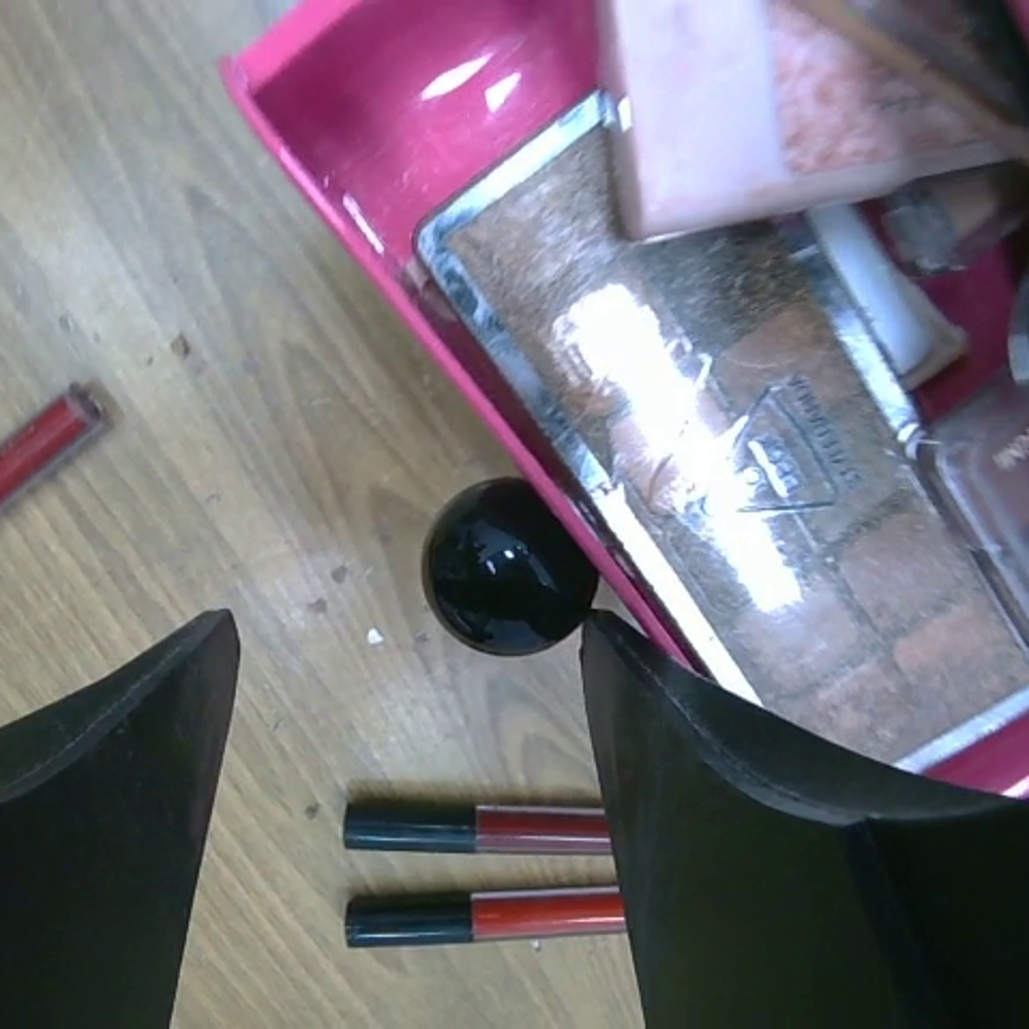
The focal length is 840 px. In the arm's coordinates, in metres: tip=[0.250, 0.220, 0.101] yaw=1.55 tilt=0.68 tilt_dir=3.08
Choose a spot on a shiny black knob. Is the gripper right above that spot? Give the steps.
Shiny black knob: at (509, 579)
Where the gripper would land: (409, 530)
Gap right in the picture ≈ 0.017 m
Gap up in the picture ≈ 0.010 m (measured in the arm's xy plane; from this camera angle, the point appears below the landing spot)
Picture right, in the arm's axes = (cos(yaw), sin(yaw)) = (cos(1.55), sin(1.55)) = (0.021, 1.000)
Picture up, in the arm's axes = (-sin(yaw), cos(yaw)) = (-1.000, 0.021)
Move = gap right × picture right + gap up × picture up = 0.017 × (0.021, 1.000) + 0.010 × (-1.000, 0.021) = (-0.010, 0.017) m
Goal = tip + move = (0.250, 0.220) + (-0.010, 0.017) = (0.240, 0.237) m
Distance to move = √((-0.010)² + 0.017²) = 0.01972 m
Lined up (within 0.02 m)? 0.01972 < 0.02, so yes
